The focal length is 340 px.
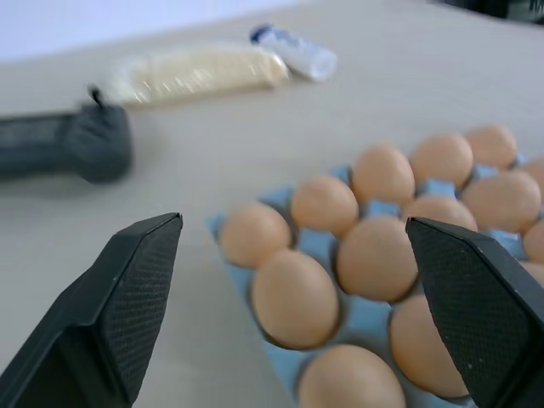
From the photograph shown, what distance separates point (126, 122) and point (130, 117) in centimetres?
6.7

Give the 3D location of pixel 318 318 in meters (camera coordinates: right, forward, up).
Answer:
(0.020, 0.140, -0.047)

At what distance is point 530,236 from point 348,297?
0.357ft

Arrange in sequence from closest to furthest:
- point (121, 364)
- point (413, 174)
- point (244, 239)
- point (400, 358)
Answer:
1. point (121, 364)
2. point (400, 358)
3. point (244, 239)
4. point (413, 174)

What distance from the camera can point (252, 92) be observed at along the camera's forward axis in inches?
15.29

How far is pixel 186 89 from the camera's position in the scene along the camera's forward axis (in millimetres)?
359

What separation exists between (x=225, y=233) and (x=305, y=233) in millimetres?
42

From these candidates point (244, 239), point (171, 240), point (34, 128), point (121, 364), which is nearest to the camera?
point (121, 364)

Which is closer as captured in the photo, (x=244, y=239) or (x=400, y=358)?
(x=400, y=358)

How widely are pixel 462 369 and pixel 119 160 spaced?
246 mm

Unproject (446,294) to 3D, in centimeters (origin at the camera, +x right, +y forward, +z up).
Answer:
(4.2, 8.0, -2.1)

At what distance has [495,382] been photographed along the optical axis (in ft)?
0.208

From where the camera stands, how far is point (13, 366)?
5.3cm

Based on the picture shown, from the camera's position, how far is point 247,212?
0.179m

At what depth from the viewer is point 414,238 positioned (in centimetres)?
10.1

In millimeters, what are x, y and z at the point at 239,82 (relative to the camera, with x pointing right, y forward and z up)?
(-35, 364, 135)

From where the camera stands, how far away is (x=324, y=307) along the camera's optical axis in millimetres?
142

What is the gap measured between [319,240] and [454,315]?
0.102 m

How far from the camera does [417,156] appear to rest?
21.8cm

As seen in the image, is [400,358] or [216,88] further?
[216,88]

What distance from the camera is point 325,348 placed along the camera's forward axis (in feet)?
0.461

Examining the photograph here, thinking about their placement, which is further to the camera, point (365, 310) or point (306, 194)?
point (306, 194)
